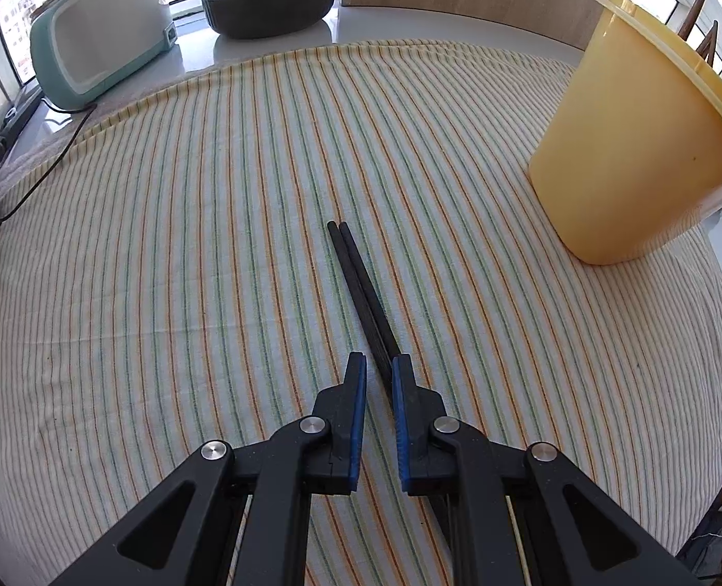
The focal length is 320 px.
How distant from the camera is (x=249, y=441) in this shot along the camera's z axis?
0.117 meters

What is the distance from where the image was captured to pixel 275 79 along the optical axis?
0.203m

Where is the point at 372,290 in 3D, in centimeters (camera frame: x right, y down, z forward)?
(0.5, -0.1, 14.2)

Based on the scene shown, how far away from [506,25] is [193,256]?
568mm

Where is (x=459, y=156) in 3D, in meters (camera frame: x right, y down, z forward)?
(0.063, -0.088, 0.184)

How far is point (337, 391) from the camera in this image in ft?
0.314

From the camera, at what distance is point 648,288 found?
0.533ft

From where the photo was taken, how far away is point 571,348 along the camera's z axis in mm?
142

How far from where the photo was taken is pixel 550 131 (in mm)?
152

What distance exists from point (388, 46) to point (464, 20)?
225 millimetres

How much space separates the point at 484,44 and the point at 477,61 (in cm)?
9.1

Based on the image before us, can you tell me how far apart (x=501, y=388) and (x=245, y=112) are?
0.230 meters

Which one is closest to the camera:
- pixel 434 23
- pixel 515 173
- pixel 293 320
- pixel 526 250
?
pixel 293 320

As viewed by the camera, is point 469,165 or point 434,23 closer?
point 469,165

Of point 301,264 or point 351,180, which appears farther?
point 351,180

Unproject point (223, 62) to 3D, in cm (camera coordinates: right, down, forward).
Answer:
(-13.2, -21.3, 21.9)

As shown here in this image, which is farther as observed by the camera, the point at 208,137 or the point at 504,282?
the point at 208,137

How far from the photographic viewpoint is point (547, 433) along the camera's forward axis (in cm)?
12.5

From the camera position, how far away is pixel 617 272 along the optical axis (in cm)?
16.4

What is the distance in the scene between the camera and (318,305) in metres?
0.141

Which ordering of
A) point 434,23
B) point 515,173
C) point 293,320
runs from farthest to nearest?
point 434,23 → point 515,173 → point 293,320

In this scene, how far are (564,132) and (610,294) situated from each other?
105 mm

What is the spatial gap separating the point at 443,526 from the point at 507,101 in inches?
12.10
